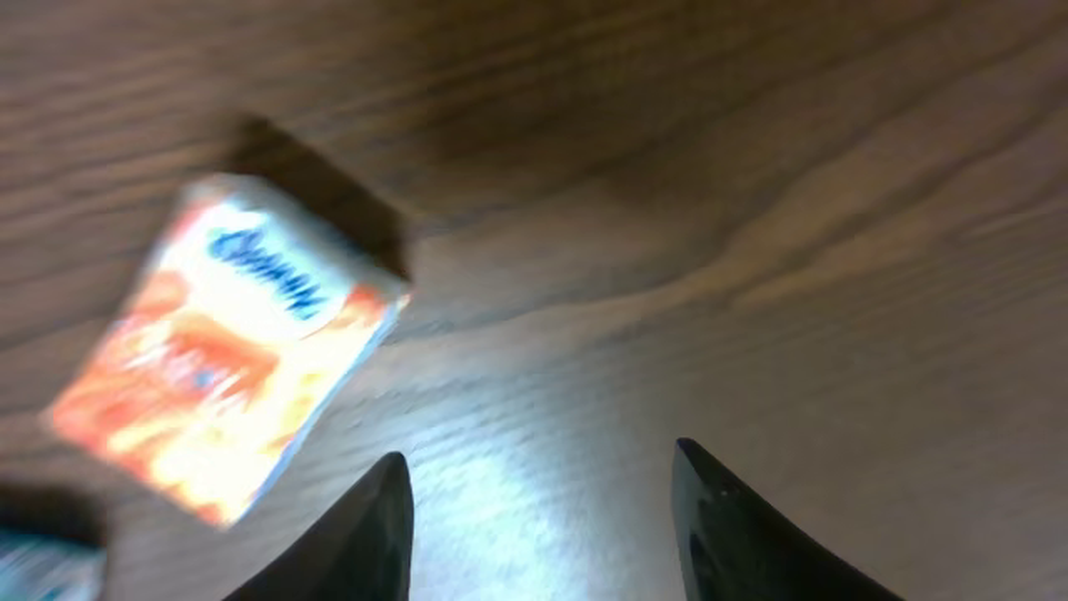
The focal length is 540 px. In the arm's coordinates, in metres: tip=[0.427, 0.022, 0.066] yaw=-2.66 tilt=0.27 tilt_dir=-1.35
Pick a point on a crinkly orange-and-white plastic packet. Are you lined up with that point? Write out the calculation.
Crinkly orange-and-white plastic packet: pixel (261, 309)
Where the gripper would land: (512, 370)
Offset right in the picture ≈ -0.061 m
Offset up in the picture ≈ 0.026 m
Picture right, in the arm's axes = (cos(yaw), sin(yaw)) = (cos(-2.66), sin(-2.66)) = (-0.886, -0.463)
Picture up, in the arm's axes = (-sin(yaw), cos(yaw)) = (0.463, -0.886)
Move = offset right × picture right + offset up × picture up = -0.061 × (-0.886, -0.463) + 0.026 × (0.463, -0.886) = (0.066, 0.005) m
Target = tip + move = (0.427, 0.022) + (0.066, 0.005) = (0.493, 0.027) m
Length of the move = √(0.066² + 0.005²) = 0.066 m
Lined up (within 0.02 m)? 0.066 ≥ 0.02, so no
